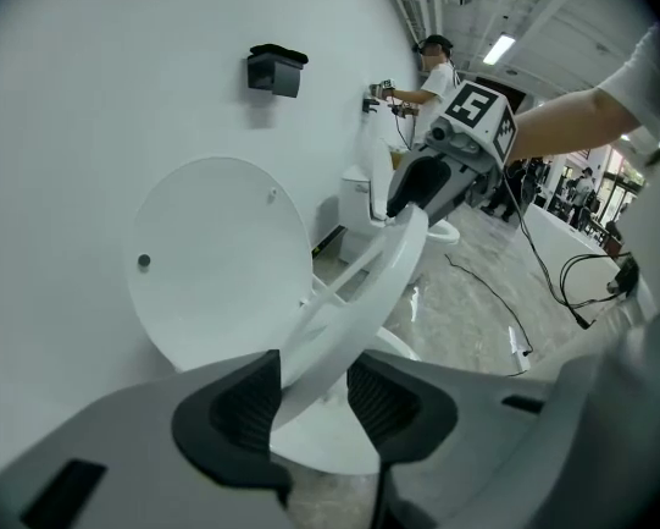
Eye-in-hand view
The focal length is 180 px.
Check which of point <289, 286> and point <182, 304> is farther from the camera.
From the camera's viewpoint, the farther of point <289, 286> and point <182, 304> is point <289, 286>.
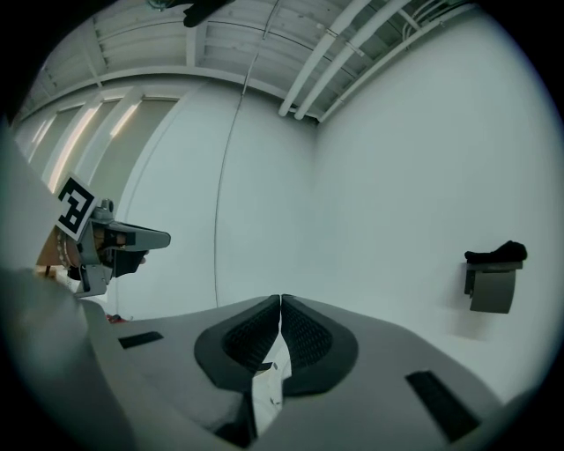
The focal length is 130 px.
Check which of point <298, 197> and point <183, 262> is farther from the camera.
From the camera's viewpoint, the farther of point <298, 197> and point <183, 262> is point <298, 197>.
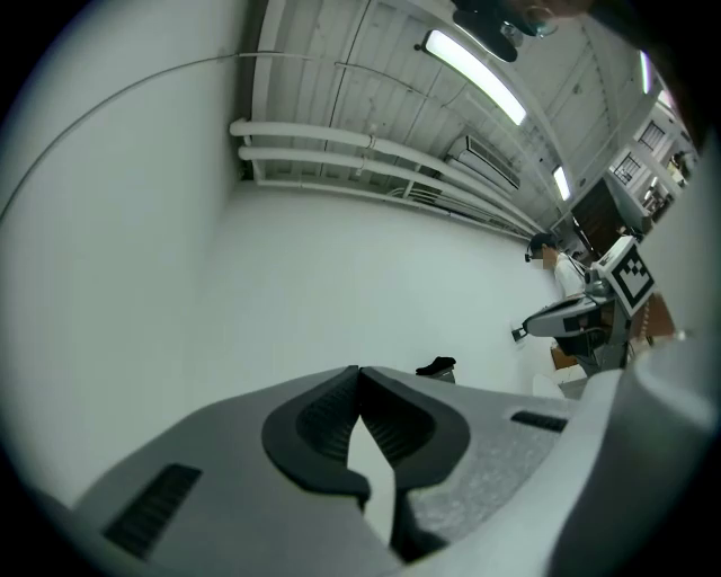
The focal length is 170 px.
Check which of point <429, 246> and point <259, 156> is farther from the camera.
From the camera's viewpoint, the farther of point <429, 246> and point <259, 156> is point <429, 246>.
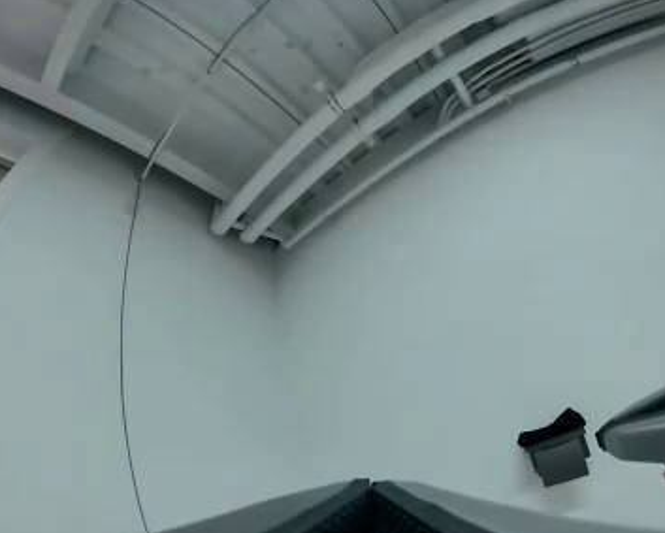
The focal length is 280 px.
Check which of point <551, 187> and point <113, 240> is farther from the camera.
From the camera's viewpoint, the farther of point <551, 187> and point <113, 240> is point <113, 240>.
